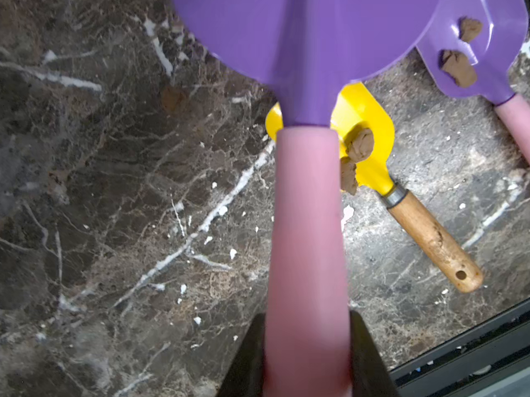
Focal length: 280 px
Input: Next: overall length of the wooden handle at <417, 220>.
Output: about 7.9 cm
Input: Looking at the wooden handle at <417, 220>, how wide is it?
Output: about 2.1 cm
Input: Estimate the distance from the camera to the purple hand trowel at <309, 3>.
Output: about 7.3 cm
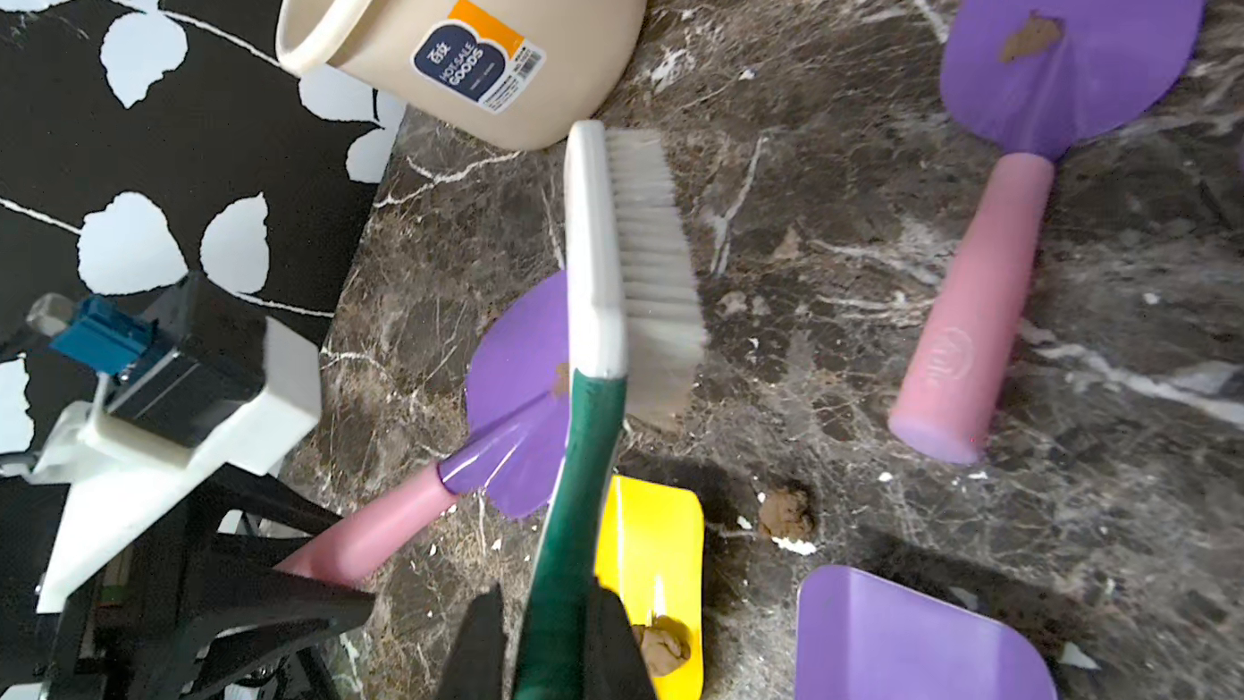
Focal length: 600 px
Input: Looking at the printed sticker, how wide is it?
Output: about 6.4 cm
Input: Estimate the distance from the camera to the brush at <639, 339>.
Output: about 12.0 cm
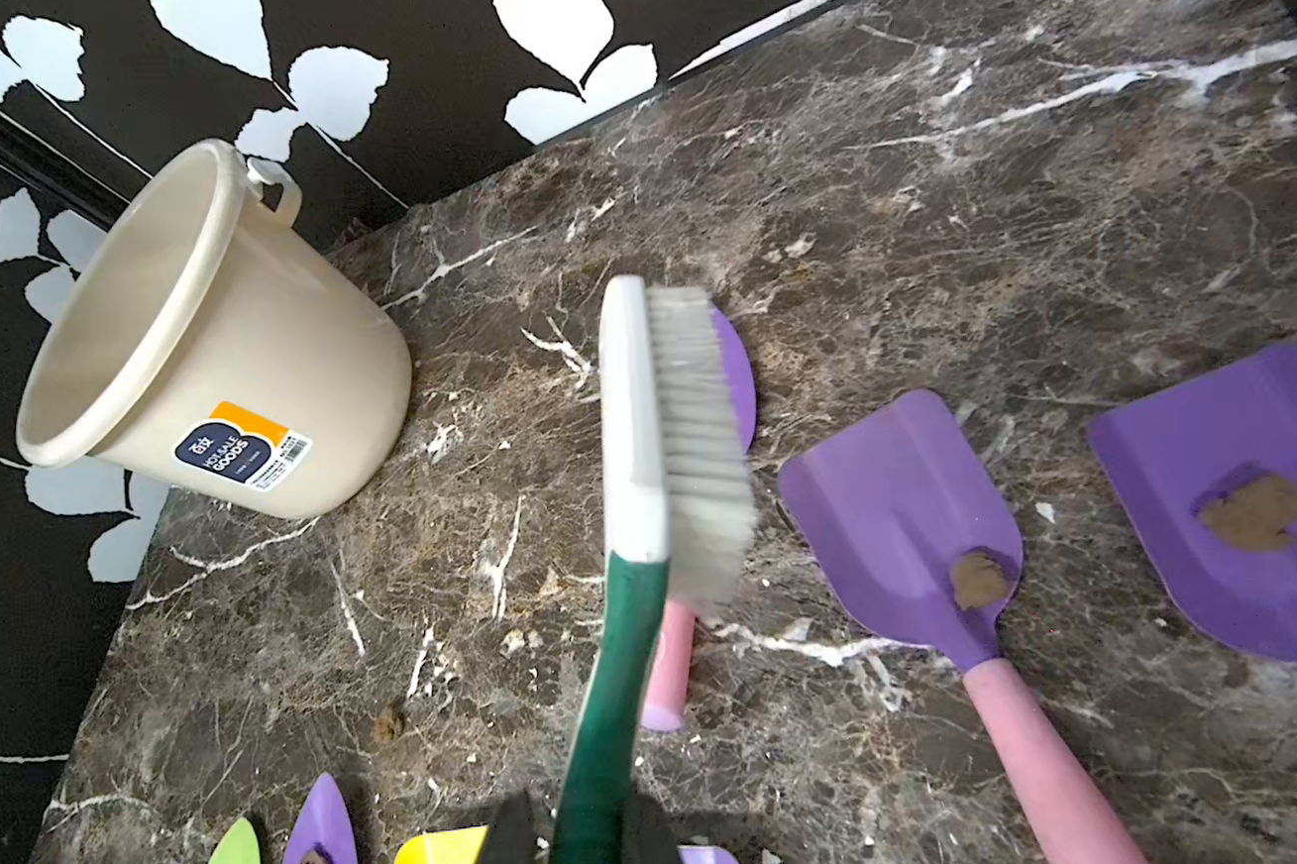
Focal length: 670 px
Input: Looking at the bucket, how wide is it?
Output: about 24.6 cm
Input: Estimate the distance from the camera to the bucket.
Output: about 37.2 cm
